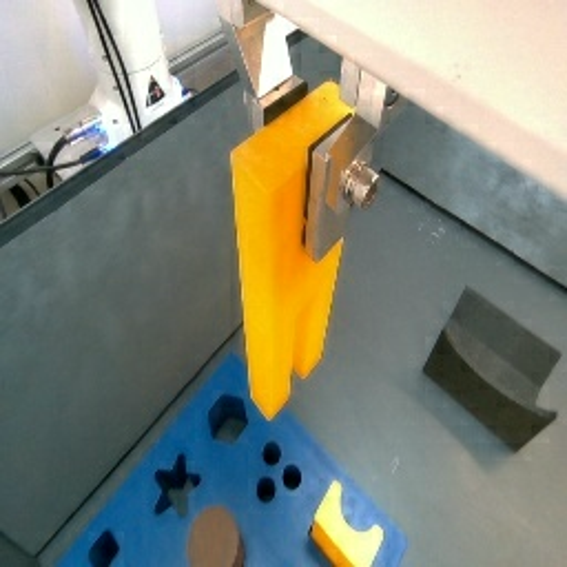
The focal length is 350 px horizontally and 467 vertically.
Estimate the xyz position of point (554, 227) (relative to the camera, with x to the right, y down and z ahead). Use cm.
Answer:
(40.6, -6.5, 50.2)

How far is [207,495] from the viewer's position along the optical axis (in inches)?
13.04

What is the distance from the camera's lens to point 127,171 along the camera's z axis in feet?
1.30

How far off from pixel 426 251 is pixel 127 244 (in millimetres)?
432

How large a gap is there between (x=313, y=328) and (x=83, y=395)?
285mm

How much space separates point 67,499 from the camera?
14.29 inches

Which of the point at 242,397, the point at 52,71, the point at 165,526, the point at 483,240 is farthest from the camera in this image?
the point at 52,71

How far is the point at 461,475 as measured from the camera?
0.39m

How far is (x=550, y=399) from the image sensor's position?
0.42m

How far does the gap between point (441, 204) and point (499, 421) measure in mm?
289

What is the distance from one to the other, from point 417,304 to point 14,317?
48.5cm

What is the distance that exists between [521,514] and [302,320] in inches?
13.21

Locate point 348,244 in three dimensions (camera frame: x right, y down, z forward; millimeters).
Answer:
(115, -49, 553)

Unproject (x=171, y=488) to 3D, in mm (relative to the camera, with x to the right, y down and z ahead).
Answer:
(-112, 162, 368)

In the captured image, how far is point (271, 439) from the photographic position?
356 millimetres

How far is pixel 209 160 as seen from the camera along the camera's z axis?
0.45m

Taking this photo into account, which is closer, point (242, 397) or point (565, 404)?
point (242, 397)

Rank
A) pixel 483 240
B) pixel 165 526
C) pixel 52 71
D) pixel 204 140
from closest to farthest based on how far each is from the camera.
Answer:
pixel 165 526 < pixel 204 140 < pixel 483 240 < pixel 52 71

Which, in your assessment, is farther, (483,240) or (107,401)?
(483,240)

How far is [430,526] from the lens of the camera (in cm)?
36.1

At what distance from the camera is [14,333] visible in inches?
13.21

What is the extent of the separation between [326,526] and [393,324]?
0.26 metres

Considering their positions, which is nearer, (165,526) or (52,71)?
(165,526)
